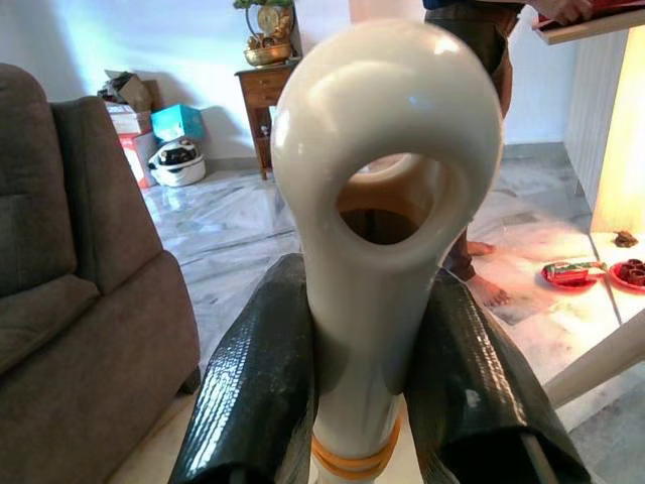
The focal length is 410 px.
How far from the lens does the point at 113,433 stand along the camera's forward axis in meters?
0.882

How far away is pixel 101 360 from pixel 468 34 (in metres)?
1.150

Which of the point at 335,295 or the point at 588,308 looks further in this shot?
the point at 588,308

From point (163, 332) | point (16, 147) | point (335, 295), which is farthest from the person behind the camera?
point (163, 332)

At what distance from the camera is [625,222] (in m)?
1.550

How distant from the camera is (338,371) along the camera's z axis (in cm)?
7.5

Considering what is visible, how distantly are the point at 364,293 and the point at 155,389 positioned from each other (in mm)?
1083

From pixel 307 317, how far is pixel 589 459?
1062mm

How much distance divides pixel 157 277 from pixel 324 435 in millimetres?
955

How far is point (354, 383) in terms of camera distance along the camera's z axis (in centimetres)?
7.7

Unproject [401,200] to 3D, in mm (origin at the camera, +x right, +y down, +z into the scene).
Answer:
(13, -6, 67)

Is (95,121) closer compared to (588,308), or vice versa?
(95,121)

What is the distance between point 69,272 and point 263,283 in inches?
35.89

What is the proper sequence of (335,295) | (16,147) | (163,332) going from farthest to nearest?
(163,332), (16,147), (335,295)

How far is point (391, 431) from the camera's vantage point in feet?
0.327

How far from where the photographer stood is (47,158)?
2.592 ft

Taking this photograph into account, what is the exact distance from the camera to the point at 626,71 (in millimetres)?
1330

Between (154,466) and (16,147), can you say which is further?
(154,466)

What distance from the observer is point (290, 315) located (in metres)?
0.069

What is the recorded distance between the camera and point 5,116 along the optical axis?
2.473ft

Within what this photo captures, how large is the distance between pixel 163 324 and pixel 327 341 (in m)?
1.013

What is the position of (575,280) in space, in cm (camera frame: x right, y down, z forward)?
(82.7, 13.7, 133.7)

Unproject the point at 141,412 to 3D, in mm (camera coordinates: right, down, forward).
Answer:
(-433, 410, 959)
